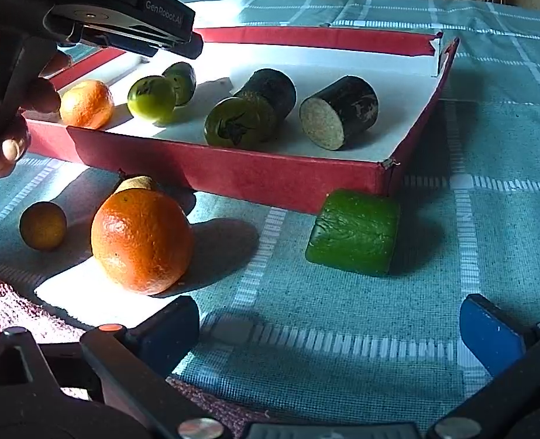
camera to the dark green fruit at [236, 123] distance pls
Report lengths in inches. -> 9.2
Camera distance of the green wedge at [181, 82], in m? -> 0.298
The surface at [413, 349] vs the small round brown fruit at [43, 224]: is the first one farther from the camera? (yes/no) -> no
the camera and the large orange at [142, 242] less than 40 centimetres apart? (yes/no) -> yes
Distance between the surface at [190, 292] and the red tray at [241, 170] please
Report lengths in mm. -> 62
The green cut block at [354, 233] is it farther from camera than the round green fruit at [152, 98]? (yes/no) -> no
